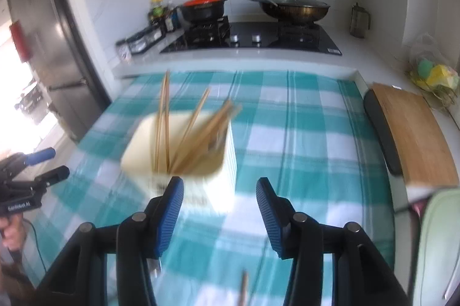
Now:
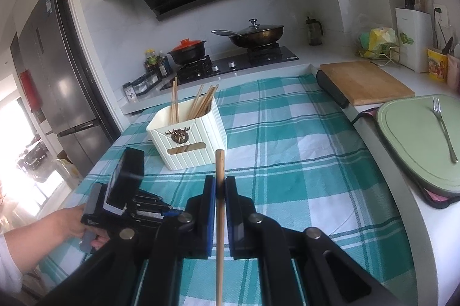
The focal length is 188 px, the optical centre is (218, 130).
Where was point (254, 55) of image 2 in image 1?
[286, 31]
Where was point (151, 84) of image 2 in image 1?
[152, 42]
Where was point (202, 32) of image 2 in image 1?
out of view
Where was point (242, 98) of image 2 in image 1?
[265, 94]
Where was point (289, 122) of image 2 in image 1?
[323, 167]
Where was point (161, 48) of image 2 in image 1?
out of view
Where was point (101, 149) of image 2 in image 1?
[90, 109]
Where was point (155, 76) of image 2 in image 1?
[158, 31]
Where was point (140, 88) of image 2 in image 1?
[137, 46]
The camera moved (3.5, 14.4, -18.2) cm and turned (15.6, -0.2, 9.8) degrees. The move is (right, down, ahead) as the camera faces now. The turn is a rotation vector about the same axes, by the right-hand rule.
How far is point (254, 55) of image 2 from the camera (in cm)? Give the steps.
In image 1: (286, 31)
Lens distortion: too large to triangulate
Depth by eye ≈ 93.8 cm
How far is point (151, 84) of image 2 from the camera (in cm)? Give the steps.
In image 1: (152, 42)
Lens distortion: too large to triangulate
Depth by eye ≈ 115.1 cm
